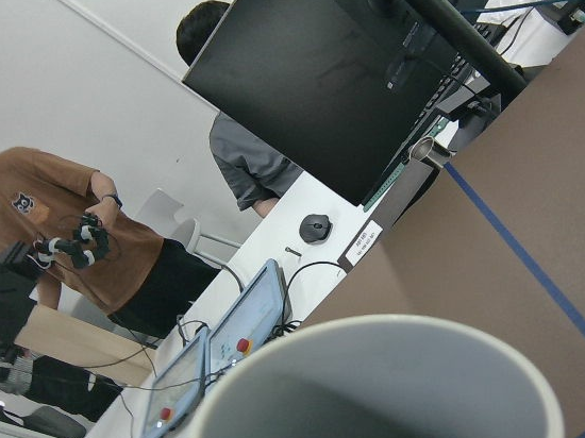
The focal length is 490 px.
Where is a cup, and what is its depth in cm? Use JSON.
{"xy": [370, 401], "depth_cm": 16.3}
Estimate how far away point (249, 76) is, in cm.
64.4
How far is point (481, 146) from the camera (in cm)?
65.7
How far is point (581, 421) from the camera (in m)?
0.386
